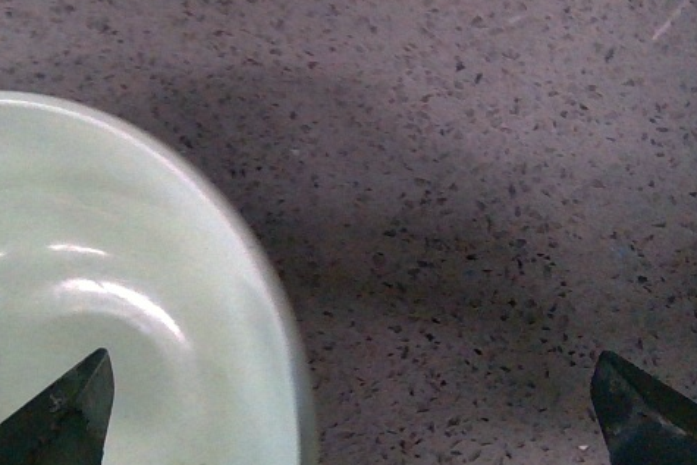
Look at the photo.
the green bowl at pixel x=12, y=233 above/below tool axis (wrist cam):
Up: 0.003 metres.
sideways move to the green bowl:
Left: 0.072 metres.
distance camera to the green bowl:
0.133 metres.
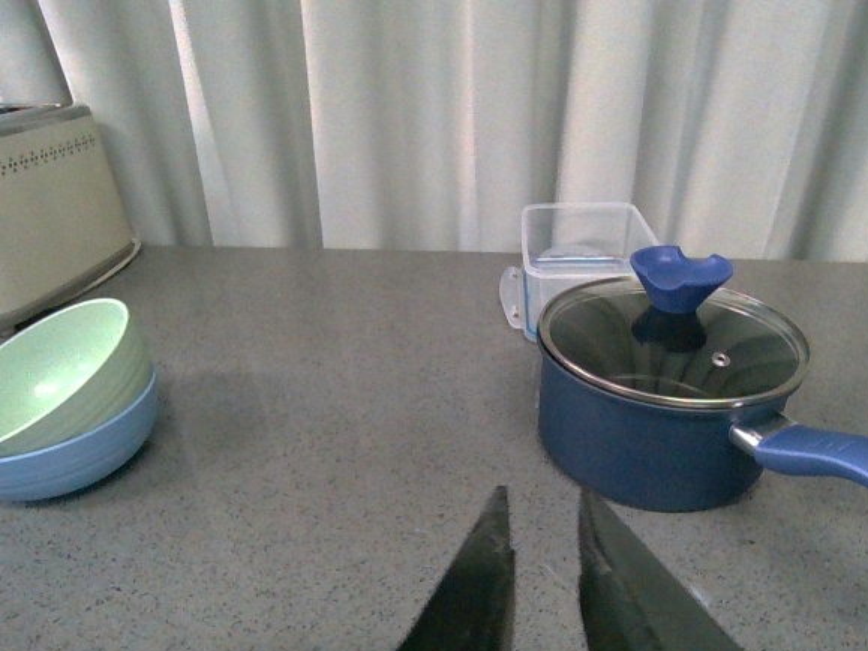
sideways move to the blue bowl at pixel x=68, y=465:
Left: 0.252 metres.
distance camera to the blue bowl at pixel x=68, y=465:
0.349 metres.
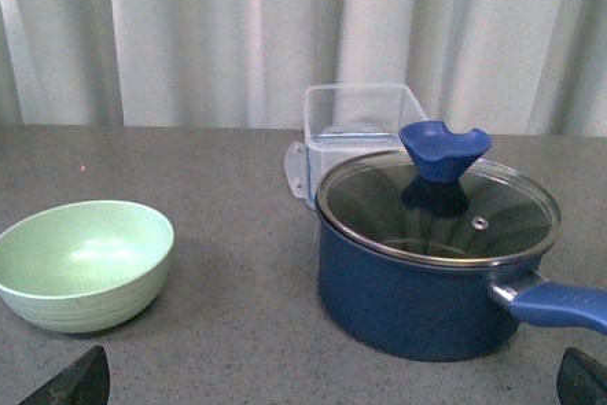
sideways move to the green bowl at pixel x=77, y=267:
Left: 0.174 metres.
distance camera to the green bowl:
0.448 metres.
